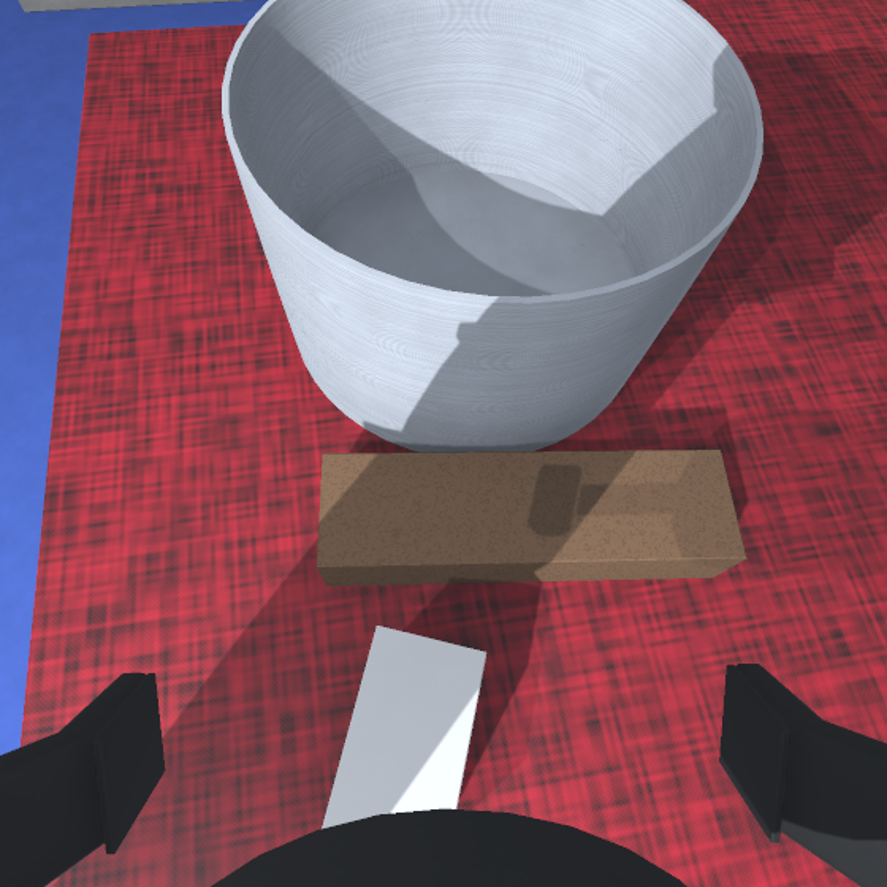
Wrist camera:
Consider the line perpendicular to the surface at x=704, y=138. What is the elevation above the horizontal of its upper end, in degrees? 1
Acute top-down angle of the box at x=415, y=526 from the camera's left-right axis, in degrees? 2
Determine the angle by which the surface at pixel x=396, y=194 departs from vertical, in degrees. 90
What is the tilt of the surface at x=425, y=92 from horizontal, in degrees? 88
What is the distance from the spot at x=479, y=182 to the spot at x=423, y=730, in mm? 389
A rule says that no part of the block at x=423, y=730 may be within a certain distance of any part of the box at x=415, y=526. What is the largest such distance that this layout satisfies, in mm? 35
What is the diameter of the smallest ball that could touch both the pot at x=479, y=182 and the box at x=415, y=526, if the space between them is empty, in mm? 12
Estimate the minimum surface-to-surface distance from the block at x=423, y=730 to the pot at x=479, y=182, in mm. 115
